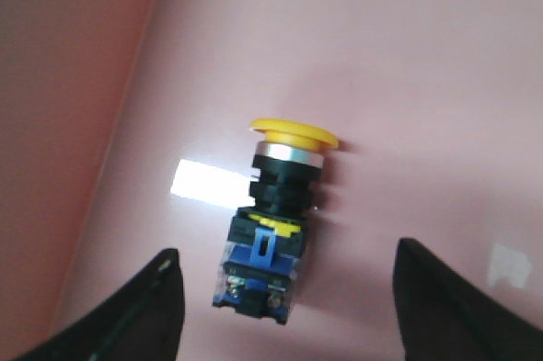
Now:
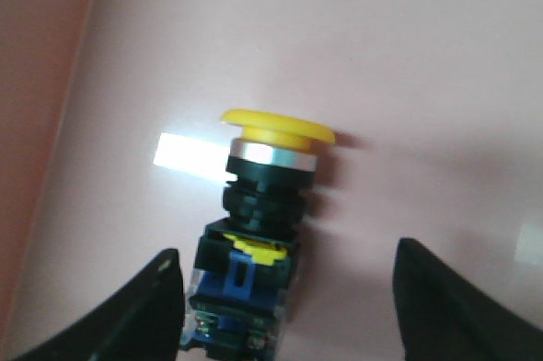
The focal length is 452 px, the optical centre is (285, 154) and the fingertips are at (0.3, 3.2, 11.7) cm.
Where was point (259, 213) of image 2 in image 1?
[278, 199]
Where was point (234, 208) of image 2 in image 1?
[259, 195]
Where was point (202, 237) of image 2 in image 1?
[234, 217]
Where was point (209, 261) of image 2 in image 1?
[239, 235]
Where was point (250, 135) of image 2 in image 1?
[273, 138]
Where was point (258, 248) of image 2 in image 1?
[279, 222]
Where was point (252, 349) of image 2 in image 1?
[271, 307]
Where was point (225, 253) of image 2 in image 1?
[252, 229]
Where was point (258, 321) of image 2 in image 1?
[276, 283]
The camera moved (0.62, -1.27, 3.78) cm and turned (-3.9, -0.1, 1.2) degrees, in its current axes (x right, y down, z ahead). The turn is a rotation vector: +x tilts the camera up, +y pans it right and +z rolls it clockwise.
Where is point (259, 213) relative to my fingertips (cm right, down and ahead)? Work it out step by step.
Same point in image 1: (278, 199)
Lens distortion: small
Without the rotation = (278, 199) rotated by (3.9, 0.1, -1.2) degrees = (279, 168)
Shift in y = 168 - 213 = -45 px
Pixels from centre = 168 - 154 = 14 px
Depth = (focal length * move down - pixels from centre * move ahead) / shift = (452 * (-1.27) - 14 * 3.78) / (-45) = (-574.04 - 52.92) / (-45) = -626.96 / (-45) = 13.9 cm
Right of the camera = (x - centre x) * depth / focal length = (259 - 285) * 13.9 / 452 = -0.8 cm
Down from the camera = (y - centre y) * depth / focal length = (213 - 154) * 13.9 / 452 = 1.8 cm
From the fingertips = (right, down, depth) - fingertips = (-0.8, 1.8, 13.9) - (0.3, 3.2, 11.7) = (-1.1, -1.4, 2.2) cm
Between the fingers? no
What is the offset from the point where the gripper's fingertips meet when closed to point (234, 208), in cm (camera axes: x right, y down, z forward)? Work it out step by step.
Same point in image 1: (259, 195)
Lens distortion: small
Without the rotation = (259, 195) rotated by (3.9, 0.1, -1.2) degrees = (260, 165)
Shift in y = 165 - 208 = -43 px
Pixels from centre = 165 - 154 = 11 px
Depth = (focal length * move down - pixels from centre * move ahead) / shift = (452 * (-1.27) - 11 * 3.78) / (-43) = (-574.04 - 41.58) / (-43) = -615.62 / (-43) = 14.3 cm
Right of the camera = (x - centre x) * depth / focal length = (234 - 285) * 14.3 / 452 = -1.6 cm
Down from the camera = (y - centre y) * depth / focal length = (208 - 154) * 14.3 / 452 = 1.7 cm
From the fingertips = (right, down, depth) - fingertips = (-1.6, 1.7, 14.3) - (0.3, 3.2, 11.7) = (-1.9, -1.5, 2.6) cm
Between the fingers? no
